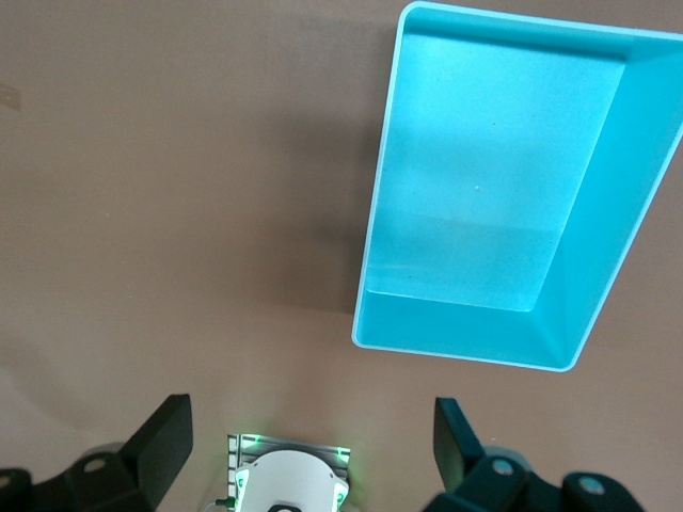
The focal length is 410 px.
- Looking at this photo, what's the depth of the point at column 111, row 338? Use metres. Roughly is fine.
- 0.59 metres.
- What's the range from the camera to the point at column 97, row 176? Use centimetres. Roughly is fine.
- 48 centimetres.
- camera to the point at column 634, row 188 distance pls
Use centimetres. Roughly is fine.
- 38 centimetres.
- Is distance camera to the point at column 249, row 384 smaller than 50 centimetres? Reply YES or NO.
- NO.
